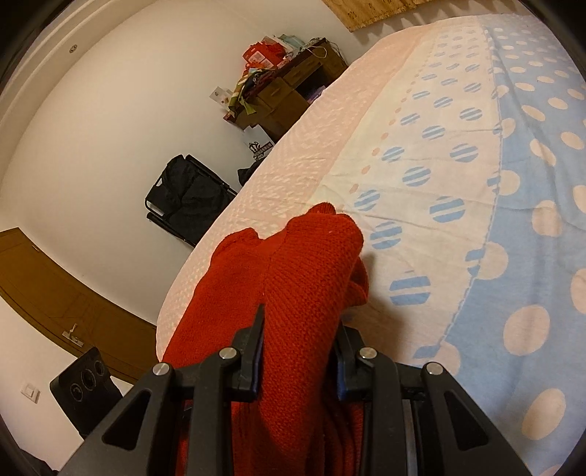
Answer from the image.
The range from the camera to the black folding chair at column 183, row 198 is 1516 millimeters.
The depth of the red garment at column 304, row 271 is 92 millimeters.
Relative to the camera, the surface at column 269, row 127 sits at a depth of 1503 millimeters.
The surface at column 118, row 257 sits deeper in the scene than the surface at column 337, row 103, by 1102 millimeters.
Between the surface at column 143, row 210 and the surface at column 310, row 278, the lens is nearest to the surface at column 310, row 278.
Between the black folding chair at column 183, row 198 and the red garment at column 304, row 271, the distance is 1706 millimeters.
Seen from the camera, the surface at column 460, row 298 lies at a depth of 98 millimeters.
